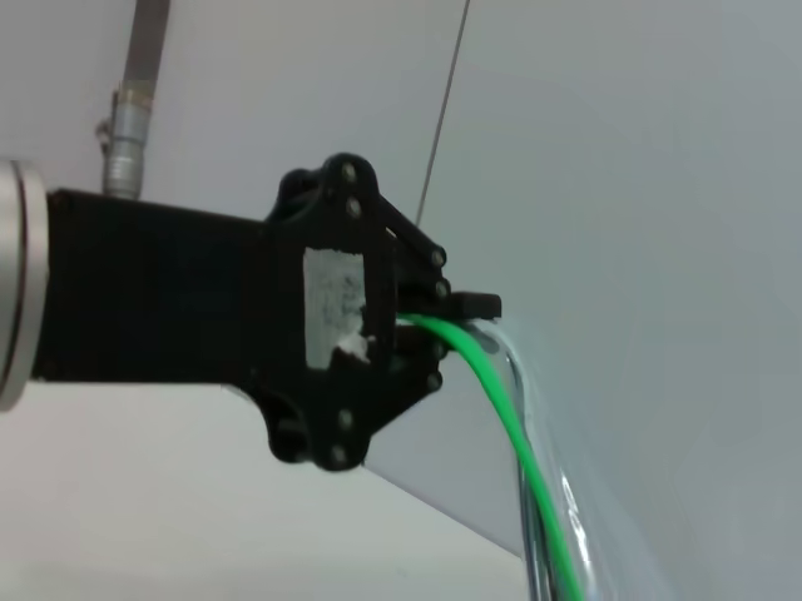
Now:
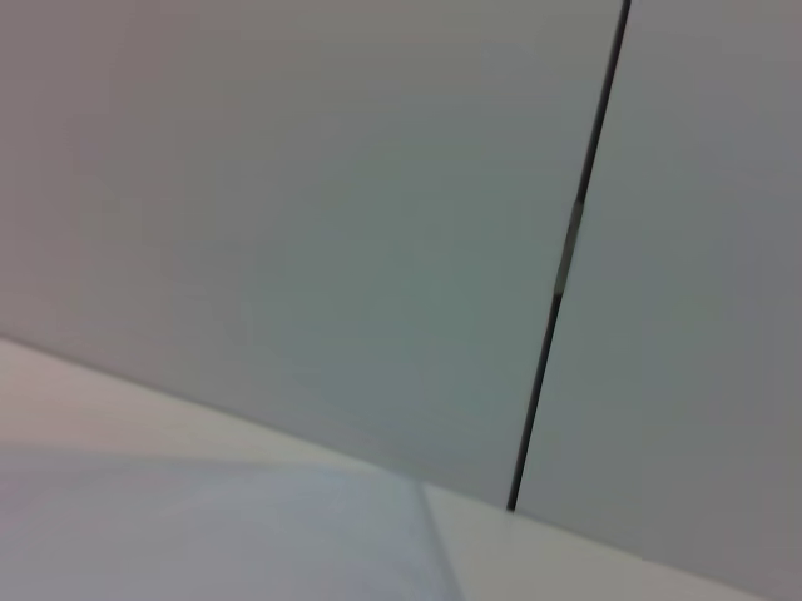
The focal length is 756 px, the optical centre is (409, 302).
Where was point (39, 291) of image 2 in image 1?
[451, 450]
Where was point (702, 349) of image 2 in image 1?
out of view
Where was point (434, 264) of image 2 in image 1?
out of view
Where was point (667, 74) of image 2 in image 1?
out of view
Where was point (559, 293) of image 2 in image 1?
out of view
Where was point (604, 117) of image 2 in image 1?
out of view
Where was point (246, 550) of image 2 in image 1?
out of view
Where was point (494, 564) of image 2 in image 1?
out of view
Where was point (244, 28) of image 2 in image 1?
[701, 238]
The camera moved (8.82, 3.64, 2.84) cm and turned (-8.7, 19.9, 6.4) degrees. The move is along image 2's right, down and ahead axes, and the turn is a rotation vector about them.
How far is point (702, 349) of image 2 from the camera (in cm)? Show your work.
Match in image 1: out of view, so can't triangulate
Estimated depth: about 34.8 cm
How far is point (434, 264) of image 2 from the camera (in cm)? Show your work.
Match in image 1: out of view, so can't triangulate
Estimated depth: about 38.5 cm
